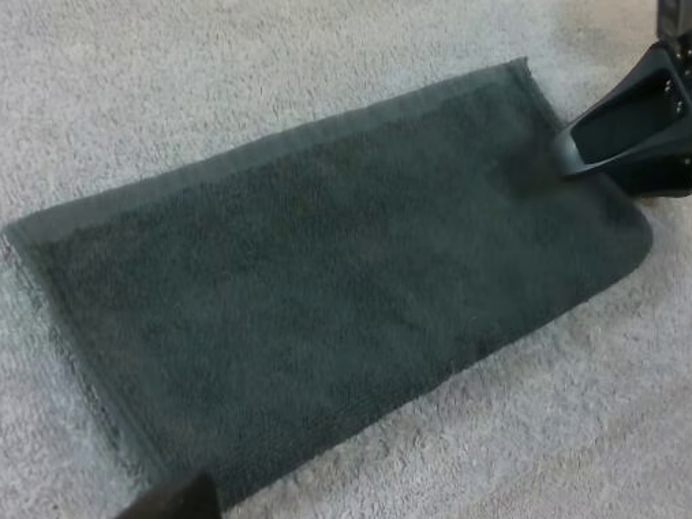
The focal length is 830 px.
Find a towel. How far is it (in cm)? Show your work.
Position in the image: (328, 298)
Endpoints: (278, 135), (413, 398)
Size in the image = sqrt((413 - 278)^2 + (398 - 135)^2) = 296 px
Actual size ≈ 14.3 cm
Depth = focal length * actual size / size in the image = 830 * 14.3 / 296 = 40.1 cm
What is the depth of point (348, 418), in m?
0.361
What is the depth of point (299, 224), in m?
0.389
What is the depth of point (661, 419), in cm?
44.1
